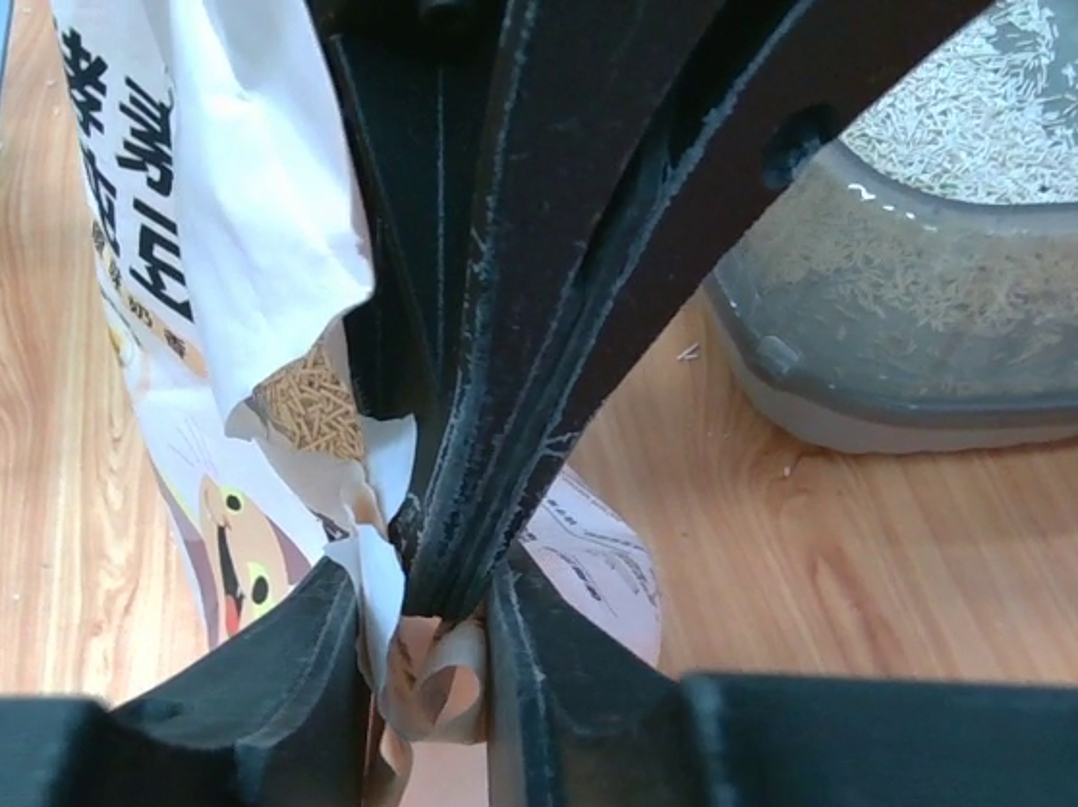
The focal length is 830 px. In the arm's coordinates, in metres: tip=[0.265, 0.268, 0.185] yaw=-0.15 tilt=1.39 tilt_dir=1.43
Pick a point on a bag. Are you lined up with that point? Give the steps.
Bag: pixel (213, 232)
Spot straight below the gripper: (391, 559)
Offset right in the picture ≈ -0.018 m
Offset up in the picture ≈ 0.027 m
Picture right, in the arm's axes = (cos(yaw), sin(yaw)) = (cos(-0.15), sin(-0.15)) = (0.989, -0.149)
Picture up, in the arm's axes = (-sin(yaw), cos(yaw)) = (0.149, 0.989)
Move = offset right · picture right + offset up · picture up = -0.018 · (0.989, -0.149) + 0.027 · (0.149, 0.989) = (-0.014, 0.029) m
New position = tip + move = (0.265, 0.268) + (-0.014, 0.029) = (0.251, 0.297) m
Length of the move = √((-0.014)² + 0.029²) = 0.032 m
Lined up (within 0.02 m)? 0.032 ≥ 0.02, so no
